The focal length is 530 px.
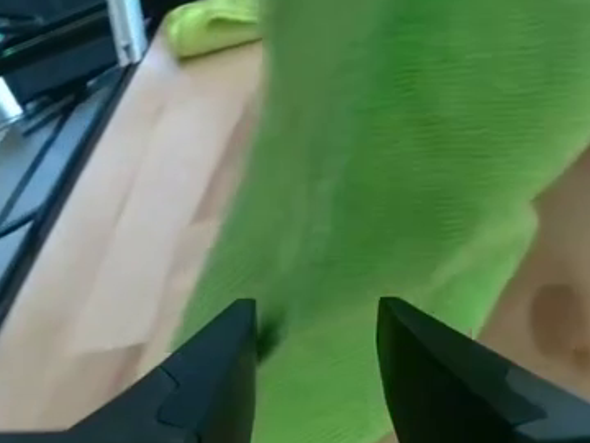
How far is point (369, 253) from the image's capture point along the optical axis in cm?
12.3

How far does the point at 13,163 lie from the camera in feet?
8.190

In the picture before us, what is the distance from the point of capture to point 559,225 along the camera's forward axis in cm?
19.4

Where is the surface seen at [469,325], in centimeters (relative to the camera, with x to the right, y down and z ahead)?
(5.1, 3.1, 15.8)

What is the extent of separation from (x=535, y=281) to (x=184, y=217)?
0.169 metres

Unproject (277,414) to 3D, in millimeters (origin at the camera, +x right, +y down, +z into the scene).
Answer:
(-4, 48, 131)

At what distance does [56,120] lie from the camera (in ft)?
8.771

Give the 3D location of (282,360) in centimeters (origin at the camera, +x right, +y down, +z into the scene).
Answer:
(-0.3, 3.2, 12.3)

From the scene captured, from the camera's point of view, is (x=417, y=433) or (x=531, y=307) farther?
(x=531, y=307)

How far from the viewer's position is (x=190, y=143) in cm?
33.0

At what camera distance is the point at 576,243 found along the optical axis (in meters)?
0.186

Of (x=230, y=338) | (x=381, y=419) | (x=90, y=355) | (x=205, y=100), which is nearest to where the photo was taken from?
(x=230, y=338)

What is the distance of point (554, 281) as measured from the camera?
0.178m

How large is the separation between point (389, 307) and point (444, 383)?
0.088 ft

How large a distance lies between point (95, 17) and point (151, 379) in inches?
23.11

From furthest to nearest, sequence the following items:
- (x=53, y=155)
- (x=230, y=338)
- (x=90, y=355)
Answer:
(x=53, y=155), (x=90, y=355), (x=230, y=338)

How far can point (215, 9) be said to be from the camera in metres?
0.408

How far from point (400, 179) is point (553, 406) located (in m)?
0.065

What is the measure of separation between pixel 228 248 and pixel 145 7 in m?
0.476

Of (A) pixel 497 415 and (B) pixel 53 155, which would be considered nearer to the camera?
(A) pixel 497 415

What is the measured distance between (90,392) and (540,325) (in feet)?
0.552

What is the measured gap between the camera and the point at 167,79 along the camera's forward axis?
41.8 centimetres

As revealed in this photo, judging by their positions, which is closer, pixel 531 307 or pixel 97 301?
pixel 531 307
